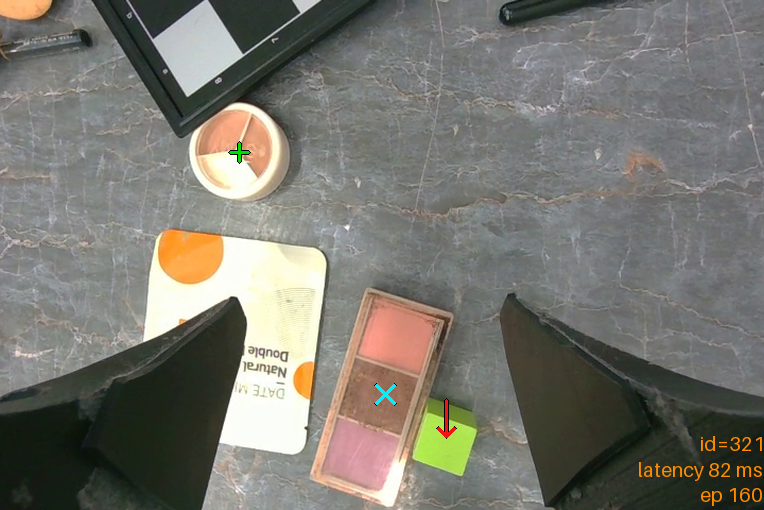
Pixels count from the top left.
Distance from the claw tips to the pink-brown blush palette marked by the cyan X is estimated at 10.2 cm.
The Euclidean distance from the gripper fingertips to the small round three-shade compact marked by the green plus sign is 13.0 cm.
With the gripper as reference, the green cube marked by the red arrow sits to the right.
